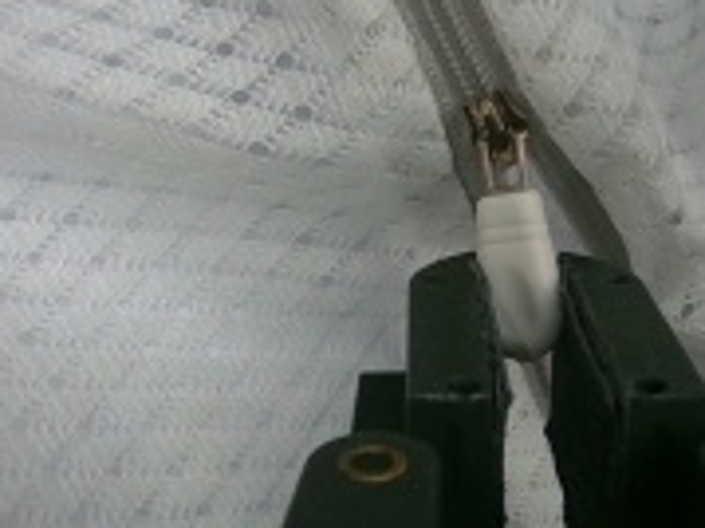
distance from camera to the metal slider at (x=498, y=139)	4.7 inches
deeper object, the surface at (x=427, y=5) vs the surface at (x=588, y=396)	The surface at (x=427, y=5)
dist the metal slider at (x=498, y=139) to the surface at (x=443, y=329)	1.6 inches
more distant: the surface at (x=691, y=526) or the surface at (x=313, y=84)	The surface at (x=313, y=84)
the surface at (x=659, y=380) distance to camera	3.0 inches
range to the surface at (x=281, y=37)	5.6 inches
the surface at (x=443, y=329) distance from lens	3.5 inches
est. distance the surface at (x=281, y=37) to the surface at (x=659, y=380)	3.6 inches
